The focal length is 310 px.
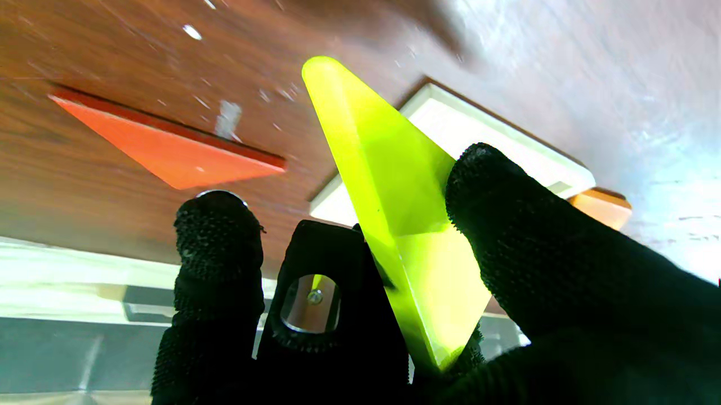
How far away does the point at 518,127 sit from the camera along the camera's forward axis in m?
0.190

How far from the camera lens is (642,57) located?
14.4 cm

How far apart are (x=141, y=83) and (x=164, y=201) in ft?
0.502

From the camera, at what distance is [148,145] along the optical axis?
20.0 centimetres

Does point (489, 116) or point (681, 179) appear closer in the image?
point (489, 116)

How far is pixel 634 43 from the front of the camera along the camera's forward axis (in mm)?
138

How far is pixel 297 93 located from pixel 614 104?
177 mm

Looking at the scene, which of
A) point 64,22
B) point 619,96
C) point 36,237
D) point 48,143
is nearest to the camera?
point 64,22

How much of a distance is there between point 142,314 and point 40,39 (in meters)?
0.406

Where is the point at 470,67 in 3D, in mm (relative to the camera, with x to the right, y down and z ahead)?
(56, -68, 153)

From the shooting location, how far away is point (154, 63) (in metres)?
0.154

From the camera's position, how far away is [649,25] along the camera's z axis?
0.130 metres

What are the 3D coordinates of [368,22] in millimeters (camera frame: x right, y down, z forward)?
(5, -79, 134)

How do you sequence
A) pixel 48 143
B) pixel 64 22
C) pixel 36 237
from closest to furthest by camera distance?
pixel 64 22 → pixel 48 143 → pixel 36 237

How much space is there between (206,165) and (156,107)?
4.9 centimetres

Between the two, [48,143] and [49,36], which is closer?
[49,36]

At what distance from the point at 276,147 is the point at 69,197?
229 millimetres

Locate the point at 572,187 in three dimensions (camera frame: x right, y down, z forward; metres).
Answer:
(0.162, -0.013, 0.230)

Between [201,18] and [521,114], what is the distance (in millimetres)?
172

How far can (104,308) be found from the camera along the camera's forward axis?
41.5cm

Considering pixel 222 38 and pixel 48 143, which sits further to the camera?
pixel 48 143

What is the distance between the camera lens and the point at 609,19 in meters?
0.129

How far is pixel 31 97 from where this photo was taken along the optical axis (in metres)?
0.175
